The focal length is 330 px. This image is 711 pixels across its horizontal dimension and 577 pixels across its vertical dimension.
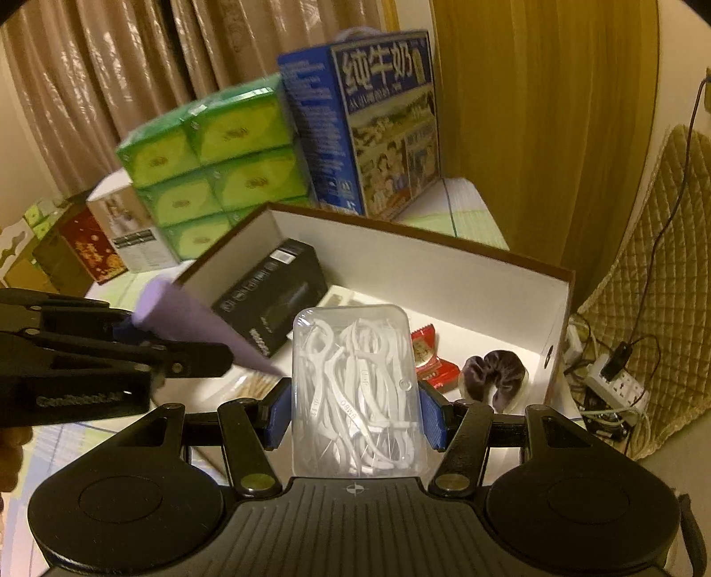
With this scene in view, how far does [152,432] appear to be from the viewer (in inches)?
2.84

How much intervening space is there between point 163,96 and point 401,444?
1.54 m

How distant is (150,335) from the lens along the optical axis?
0.15 metres

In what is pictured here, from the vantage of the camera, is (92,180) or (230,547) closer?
(230,547)

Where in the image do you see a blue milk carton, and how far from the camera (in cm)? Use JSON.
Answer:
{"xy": [373, 115], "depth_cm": 37.0}

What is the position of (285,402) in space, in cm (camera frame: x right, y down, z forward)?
(-2.5, 3.5, 11.6)

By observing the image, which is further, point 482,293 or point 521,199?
point 521,199

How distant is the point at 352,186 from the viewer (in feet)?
1.34

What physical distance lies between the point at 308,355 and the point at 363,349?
2.3cm

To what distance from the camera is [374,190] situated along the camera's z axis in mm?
436

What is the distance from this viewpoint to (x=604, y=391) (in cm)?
48.2

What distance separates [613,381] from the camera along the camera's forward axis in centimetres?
48.0

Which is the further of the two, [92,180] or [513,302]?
[92,180]

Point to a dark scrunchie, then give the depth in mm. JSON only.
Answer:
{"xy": [493, 372], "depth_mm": 267}

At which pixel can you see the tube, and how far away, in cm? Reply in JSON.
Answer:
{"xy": [191, 324], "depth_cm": 16.2}

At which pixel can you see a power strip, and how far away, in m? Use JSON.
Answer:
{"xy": [617, 390], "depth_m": 0.467}

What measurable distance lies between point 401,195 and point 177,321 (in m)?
0.41

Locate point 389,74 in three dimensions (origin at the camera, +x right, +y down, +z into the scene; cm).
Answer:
(4.4, -30.3, 35.5)

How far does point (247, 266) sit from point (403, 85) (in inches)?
12.72

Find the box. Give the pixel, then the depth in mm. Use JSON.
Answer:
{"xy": [422, 248], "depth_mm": 292}

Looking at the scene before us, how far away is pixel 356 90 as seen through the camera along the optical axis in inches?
13.05

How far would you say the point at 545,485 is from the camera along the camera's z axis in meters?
0.05
